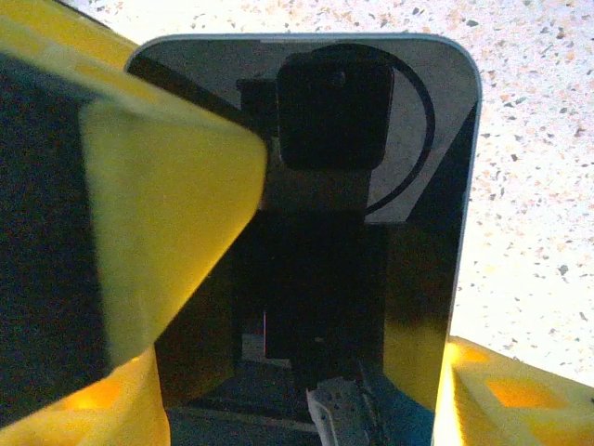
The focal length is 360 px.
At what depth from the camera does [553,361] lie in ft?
0.489

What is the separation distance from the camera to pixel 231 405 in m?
0.089

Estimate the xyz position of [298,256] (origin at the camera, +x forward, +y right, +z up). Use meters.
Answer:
(0.077, 0.000, -0.006)

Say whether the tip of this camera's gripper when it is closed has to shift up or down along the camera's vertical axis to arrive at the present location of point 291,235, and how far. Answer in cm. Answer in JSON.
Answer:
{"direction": "up", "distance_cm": 3.3}

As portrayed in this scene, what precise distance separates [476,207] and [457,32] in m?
0.067

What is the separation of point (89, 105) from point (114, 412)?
54 millimetres

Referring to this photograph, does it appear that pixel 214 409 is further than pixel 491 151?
No

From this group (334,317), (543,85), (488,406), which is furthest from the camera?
(543,85)

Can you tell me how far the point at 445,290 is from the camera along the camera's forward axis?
0.262ft

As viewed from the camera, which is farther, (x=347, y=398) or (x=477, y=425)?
(x=347, y=398)

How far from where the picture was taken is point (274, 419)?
0.305ft

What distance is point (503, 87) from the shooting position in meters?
0.136

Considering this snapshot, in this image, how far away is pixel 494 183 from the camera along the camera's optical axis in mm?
142

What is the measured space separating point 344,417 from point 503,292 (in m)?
0.095

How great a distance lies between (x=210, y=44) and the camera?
0.066 meters

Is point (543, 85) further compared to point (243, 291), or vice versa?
point (543, 85)

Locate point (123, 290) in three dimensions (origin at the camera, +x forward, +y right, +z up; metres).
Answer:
(0.041, -0.020, -0.007)

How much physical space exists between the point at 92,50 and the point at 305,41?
50mm

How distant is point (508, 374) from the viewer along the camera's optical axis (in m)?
0.072

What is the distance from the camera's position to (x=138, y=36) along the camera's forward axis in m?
0.161

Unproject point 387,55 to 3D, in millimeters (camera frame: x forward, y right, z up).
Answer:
(66, 16, 31)

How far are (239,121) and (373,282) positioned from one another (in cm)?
4.4

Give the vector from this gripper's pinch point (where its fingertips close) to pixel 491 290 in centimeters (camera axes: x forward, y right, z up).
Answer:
(5.6, 7.8, 0.8)

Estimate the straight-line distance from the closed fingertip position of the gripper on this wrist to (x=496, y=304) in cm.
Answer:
9.9

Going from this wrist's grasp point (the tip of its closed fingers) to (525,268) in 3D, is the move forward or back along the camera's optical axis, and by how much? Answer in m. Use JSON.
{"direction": "forward", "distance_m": 0.052}

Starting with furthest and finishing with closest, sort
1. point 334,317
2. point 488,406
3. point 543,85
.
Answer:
1. point 543,85
2. point 334,317
3. point 488,406
